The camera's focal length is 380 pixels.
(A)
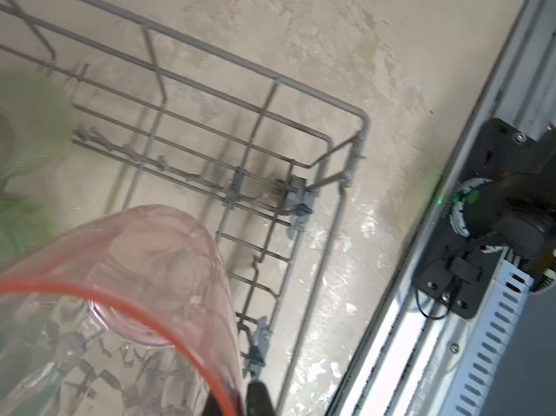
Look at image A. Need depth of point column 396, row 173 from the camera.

approx. 423 millimetres

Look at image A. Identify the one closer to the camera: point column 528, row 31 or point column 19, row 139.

point column 19, row 139

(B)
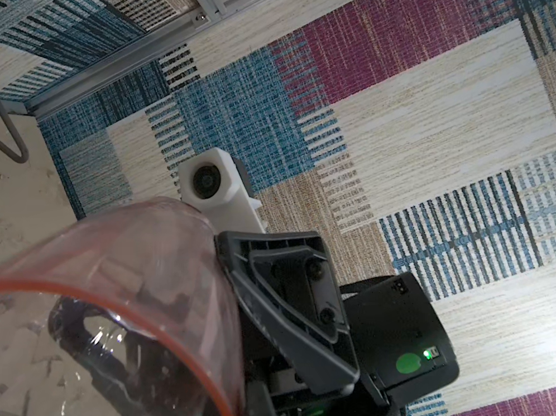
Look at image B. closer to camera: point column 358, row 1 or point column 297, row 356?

point column 297, row 356

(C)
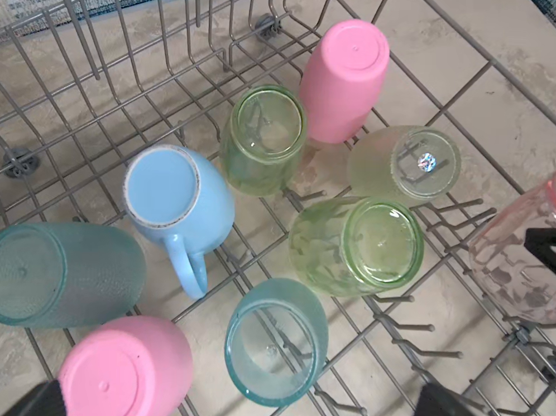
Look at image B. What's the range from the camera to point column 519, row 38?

approx. 620 millimetres

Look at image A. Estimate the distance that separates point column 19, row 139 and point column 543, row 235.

approx. 376 millimetres

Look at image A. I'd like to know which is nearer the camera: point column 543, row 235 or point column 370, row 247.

point column 543, row 235

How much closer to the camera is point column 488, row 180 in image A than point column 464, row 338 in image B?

280 millimetres

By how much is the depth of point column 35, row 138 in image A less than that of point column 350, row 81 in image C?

79 millimetres

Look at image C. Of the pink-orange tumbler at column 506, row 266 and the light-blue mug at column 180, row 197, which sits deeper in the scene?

the pink-orange tumbler

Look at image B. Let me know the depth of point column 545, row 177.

approx. 651 millimetres

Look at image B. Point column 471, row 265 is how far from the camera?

approx. 681 millimetres

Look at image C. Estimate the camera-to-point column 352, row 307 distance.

approx. 404 millimetres

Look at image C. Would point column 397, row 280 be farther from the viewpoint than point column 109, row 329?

yes

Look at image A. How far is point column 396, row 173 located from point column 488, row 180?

approx. 94 millimetres

